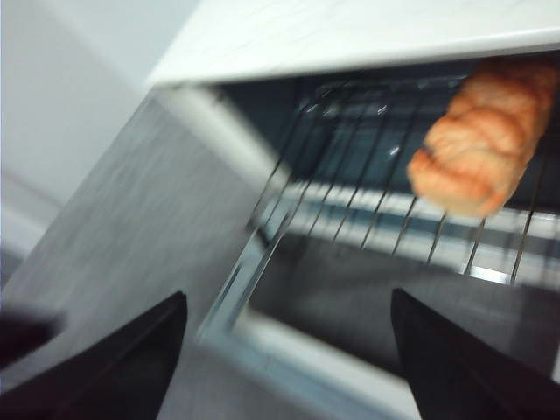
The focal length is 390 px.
The distance separating the bread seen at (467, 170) from the fingertips is 14.1 centimetres.
